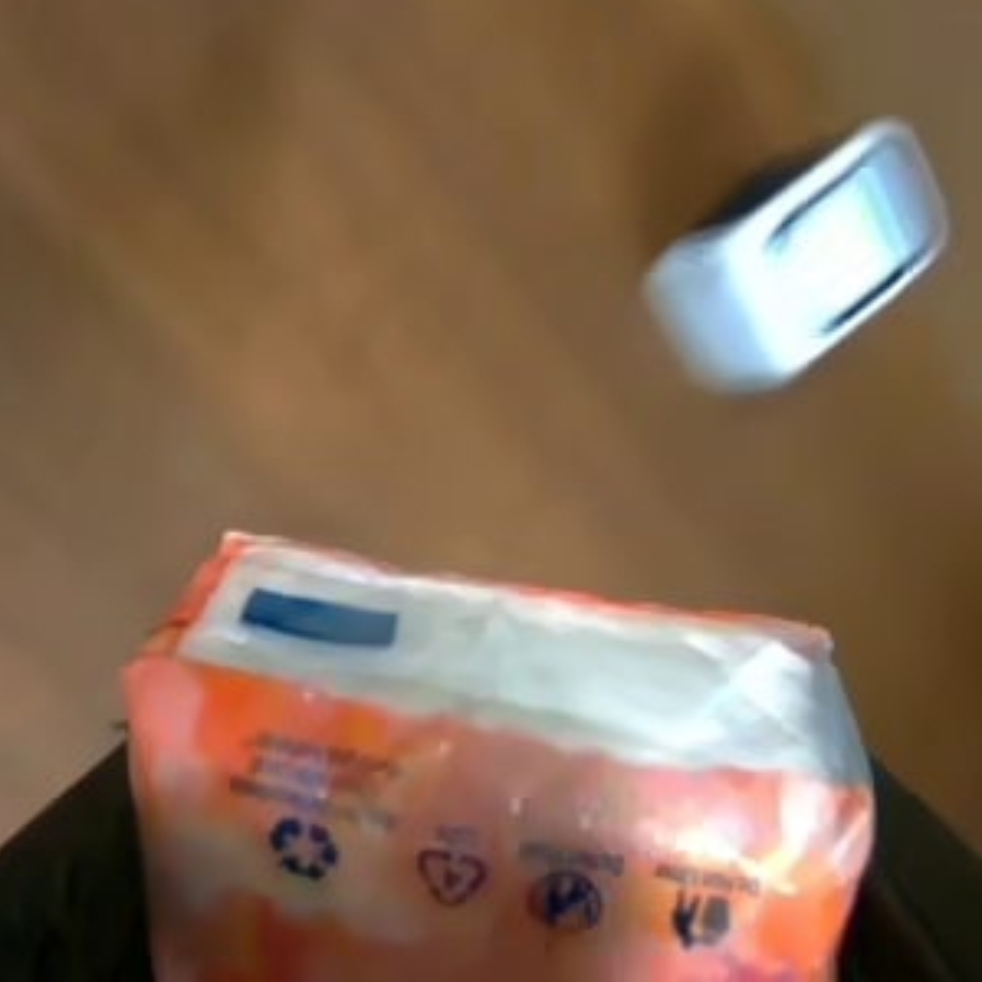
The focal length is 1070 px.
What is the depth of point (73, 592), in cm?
41.5
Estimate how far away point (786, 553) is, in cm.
64.5
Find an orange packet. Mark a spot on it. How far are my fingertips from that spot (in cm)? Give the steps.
Where the fingertips would meet: at (485, 771), depth ≈ 9.5 cm
Orange packet: at (494, 789), depth ≈ 6.5 cm
Forward = object depth - fingertip depth = 6.5 - 9.5 = -3.0 cm
Right of the fingertips ≈ 0.1 cm
Down from the fingertips ≈ -0.9 cm
Distance = √(forward² + right² + down²) = √((-3.0)² + 0.1² + (-0.9)²) = 3.1 cm
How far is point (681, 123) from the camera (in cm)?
58.5
